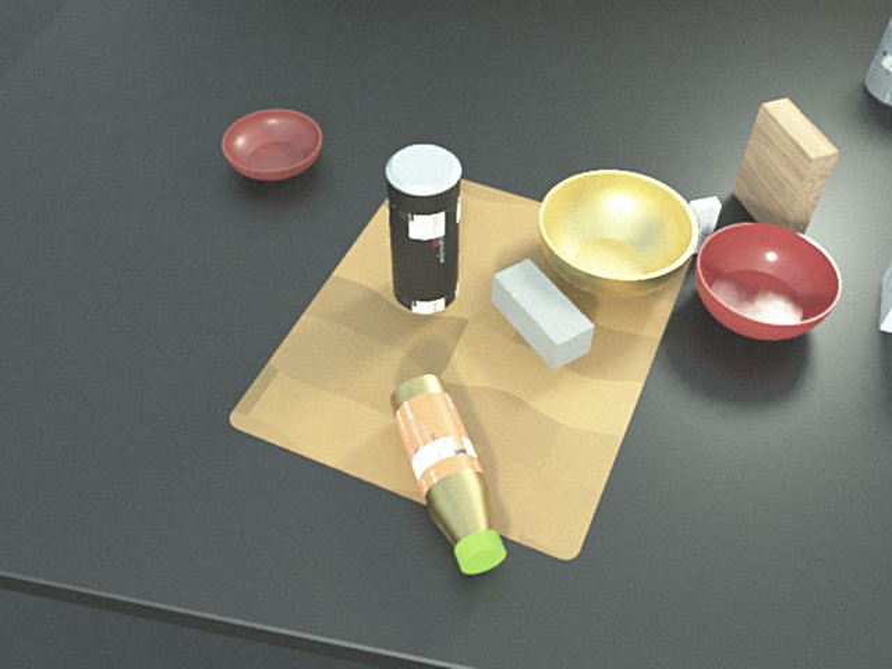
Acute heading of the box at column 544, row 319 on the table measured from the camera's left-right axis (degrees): 57°
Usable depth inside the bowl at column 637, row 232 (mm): 47 millimeters
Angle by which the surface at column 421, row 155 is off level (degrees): 0°
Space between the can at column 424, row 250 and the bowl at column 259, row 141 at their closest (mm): 147 millimeters
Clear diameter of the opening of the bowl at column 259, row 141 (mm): 87 millimeters
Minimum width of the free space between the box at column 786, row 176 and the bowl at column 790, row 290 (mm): 23 millimeters
